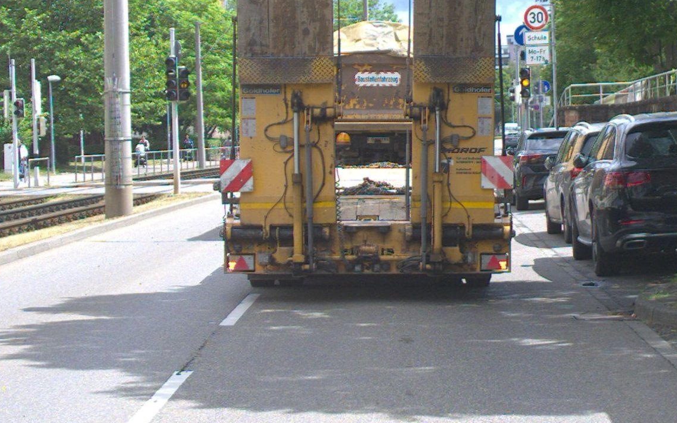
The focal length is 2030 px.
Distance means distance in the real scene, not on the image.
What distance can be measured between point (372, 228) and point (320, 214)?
0.53 meters

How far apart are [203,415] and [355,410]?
2.85 ft

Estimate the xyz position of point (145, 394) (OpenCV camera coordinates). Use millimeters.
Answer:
(-1136, 1071, 12013)

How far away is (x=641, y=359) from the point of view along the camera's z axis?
1368cm

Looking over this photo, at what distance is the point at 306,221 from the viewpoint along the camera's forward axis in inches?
686

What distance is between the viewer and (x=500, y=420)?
1092 centimetres

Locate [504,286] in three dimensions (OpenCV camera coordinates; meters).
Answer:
(1.55, 0.70, 19.00)

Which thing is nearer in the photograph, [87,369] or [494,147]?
[87,369]

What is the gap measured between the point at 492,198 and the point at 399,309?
128 centimetres

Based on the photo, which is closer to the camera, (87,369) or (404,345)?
(87,369)

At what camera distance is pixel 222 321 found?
1682 cm

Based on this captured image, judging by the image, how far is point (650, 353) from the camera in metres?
14.0

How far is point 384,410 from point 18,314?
6.73 m

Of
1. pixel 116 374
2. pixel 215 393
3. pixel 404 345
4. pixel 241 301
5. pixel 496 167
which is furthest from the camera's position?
pixel 241 301

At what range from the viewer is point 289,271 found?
1760 cm

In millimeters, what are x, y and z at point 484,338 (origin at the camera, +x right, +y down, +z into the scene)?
(1094, 945, 15209)

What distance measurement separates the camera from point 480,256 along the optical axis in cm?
1757

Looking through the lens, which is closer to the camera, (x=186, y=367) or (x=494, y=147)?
(x=186, y=367)

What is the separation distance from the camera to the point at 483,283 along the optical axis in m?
18.9

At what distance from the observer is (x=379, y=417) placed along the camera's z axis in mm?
11150

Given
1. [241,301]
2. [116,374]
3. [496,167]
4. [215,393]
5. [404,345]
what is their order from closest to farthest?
[215,393]
[116,374]
[404,345]
[496,167]
[241,301]

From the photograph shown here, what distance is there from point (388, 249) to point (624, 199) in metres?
3.36

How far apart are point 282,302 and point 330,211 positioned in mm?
1437
